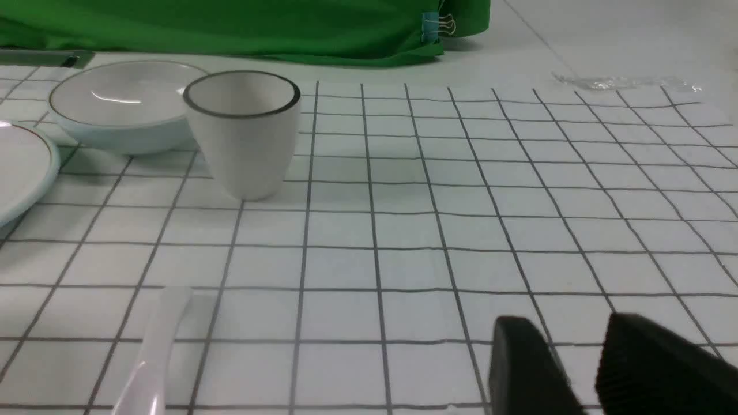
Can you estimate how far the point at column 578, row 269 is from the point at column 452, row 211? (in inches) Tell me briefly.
About 3.9 inches.
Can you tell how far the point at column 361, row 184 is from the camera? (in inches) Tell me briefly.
16.4 inches.
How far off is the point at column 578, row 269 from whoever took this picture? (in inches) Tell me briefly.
Somewhere near 13.9 inches.
